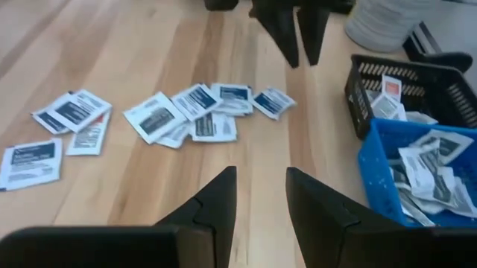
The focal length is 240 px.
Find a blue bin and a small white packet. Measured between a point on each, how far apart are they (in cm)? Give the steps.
Blue bin: pixel (393, 134), depth ≈ 26.4 cm
Small white packet: pixel (196, 101), depth ≈ 30.6 cm
Offset in the image plane ≈ 22.7 cm
Depth offset = 30.6 - 26.4 = 4.2 cm
Total distance = √(offset in the image plane² + depth offset²) = √(22.7² + 4.2²) = 23.1 cm
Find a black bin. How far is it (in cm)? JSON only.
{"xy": [437, 94], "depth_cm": 34.3}
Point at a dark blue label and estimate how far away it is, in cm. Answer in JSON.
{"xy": [71, 112], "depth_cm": 27.4}
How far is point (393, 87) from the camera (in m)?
0.331
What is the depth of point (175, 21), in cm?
39.6
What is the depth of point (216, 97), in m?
0.313
